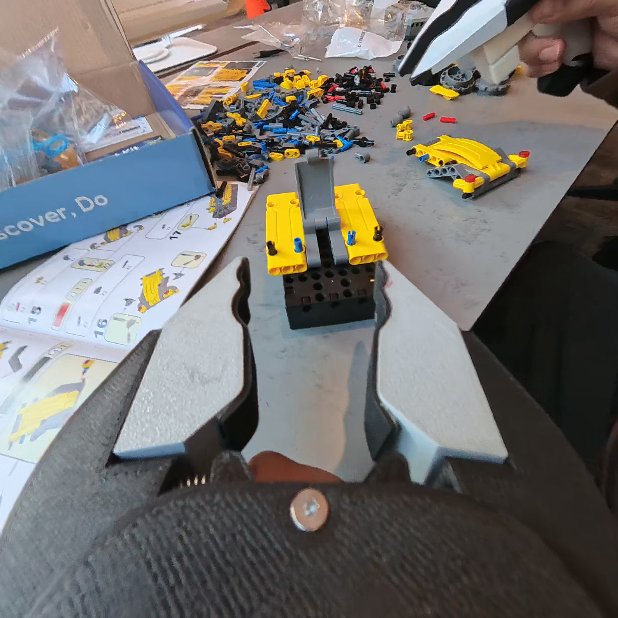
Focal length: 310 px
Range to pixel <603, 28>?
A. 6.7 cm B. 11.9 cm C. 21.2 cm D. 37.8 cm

C. 21.2 cm

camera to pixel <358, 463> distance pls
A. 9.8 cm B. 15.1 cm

B. 15.1 cm

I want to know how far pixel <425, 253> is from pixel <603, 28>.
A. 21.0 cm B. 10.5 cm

A. 21.0 cm

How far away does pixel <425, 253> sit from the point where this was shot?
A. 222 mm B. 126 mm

A. 222 mm

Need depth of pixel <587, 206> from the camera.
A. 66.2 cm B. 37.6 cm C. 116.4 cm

C. 116.4 cm

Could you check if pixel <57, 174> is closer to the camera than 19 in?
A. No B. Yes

B. Yes

